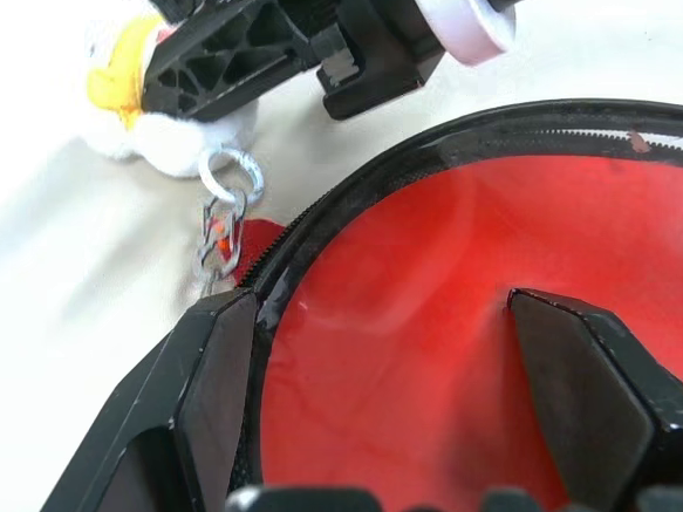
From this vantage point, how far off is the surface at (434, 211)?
12.2 cm

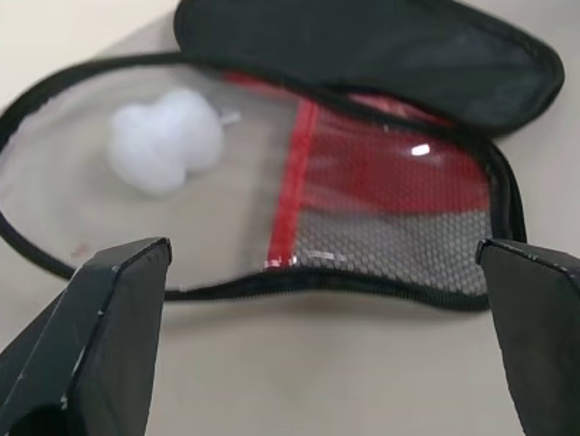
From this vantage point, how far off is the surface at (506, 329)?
9.5 cm

